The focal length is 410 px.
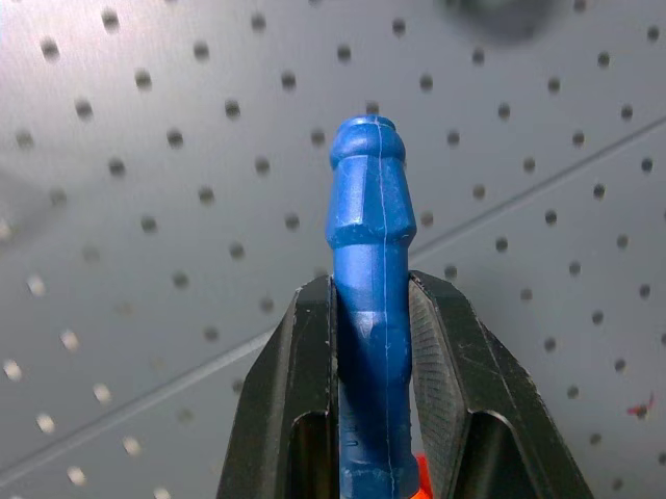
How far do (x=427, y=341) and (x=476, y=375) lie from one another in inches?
0.62

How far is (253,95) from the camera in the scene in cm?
17.3

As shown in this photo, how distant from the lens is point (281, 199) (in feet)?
0.581

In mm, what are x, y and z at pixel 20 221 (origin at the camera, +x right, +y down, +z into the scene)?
(-128, -12, 167)

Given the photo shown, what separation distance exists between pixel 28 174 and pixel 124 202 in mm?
39

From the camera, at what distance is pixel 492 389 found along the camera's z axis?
0.062 m

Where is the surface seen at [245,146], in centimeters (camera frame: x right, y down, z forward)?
(-3.7, -4.5, 17.4)

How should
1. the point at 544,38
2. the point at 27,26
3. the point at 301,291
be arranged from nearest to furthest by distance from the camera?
the point at 301,291, the point at 27,26, the point at 544,38

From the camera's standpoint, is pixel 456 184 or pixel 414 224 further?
pixel 456 184

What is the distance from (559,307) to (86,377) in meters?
0.217

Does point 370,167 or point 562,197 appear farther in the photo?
point 562,197

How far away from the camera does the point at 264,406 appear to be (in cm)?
6.2

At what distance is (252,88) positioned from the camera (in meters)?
0.173

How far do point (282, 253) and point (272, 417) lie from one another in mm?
121

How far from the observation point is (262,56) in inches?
6.79

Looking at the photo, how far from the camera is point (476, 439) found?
2.37 inches

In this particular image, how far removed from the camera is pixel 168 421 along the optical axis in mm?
179

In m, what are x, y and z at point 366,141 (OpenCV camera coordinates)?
(0.009, -0.026, 0.099)

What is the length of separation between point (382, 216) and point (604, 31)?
0.576 feet

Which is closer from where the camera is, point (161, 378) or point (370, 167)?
point (370, 167)

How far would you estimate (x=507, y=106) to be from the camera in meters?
0.184

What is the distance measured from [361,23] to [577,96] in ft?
0.346

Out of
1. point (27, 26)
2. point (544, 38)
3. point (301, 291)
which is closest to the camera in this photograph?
point (301, 291)
